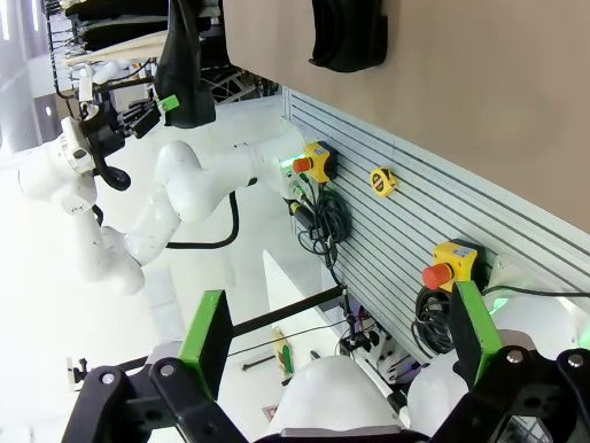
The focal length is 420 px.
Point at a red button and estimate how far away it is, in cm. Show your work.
Position in the image: (436, 276)
Endpoints: (424, 283), (449, 267)
Span in the image = √((449 - 424)² + (283 - 267)²) = 30 px
Real span ≈ 4.9 cm
Depth = focal length × real span / span in the image = 420 × 4.9 / 30 = 68.6 cm
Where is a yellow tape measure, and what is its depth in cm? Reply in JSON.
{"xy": [382, 179], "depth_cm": 85.1}
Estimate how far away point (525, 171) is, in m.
0.409
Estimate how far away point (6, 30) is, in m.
3.810
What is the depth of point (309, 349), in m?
1.267
